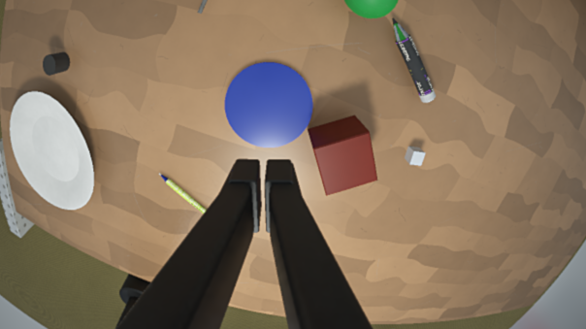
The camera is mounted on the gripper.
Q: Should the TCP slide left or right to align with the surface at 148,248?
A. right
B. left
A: B
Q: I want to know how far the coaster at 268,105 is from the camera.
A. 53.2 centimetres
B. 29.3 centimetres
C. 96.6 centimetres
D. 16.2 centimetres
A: B
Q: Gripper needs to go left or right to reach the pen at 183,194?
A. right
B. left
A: B
